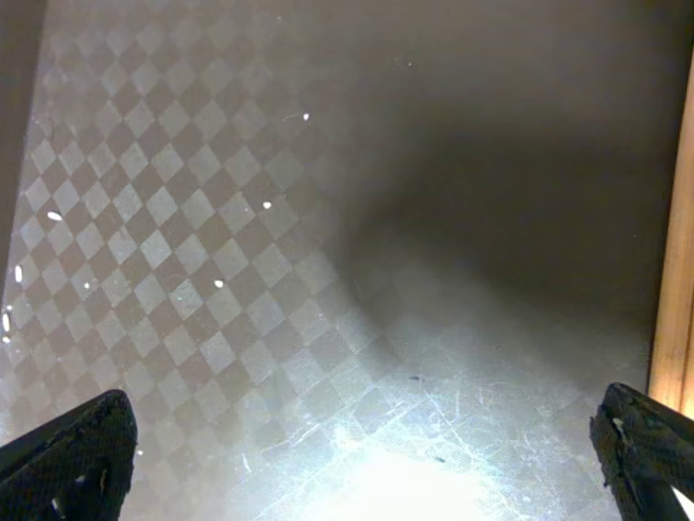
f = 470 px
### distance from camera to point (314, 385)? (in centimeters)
16.4 cm.

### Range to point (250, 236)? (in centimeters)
17.5 cm.

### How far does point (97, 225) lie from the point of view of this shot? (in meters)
0.201 m.

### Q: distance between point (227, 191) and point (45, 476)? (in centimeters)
12.5 cm.

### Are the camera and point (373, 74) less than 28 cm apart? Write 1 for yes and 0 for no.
1

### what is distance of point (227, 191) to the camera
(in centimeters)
18.0 cm.

